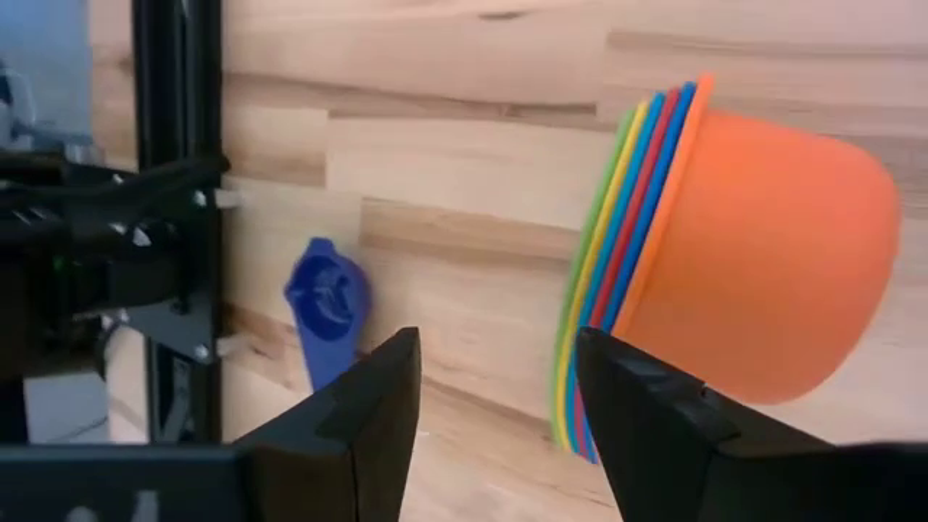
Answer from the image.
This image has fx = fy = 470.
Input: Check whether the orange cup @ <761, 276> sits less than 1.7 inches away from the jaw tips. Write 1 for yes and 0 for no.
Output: 0
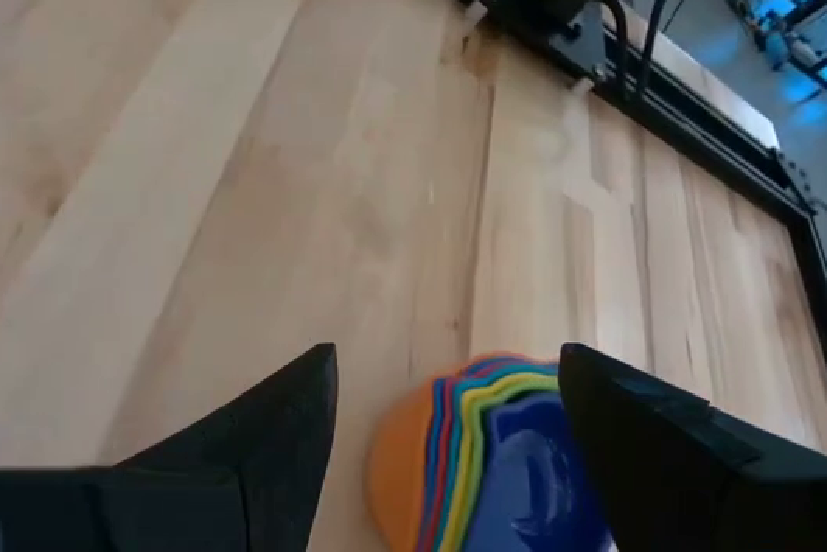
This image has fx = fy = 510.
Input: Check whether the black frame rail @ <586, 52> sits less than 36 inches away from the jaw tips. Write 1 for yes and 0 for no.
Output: 1
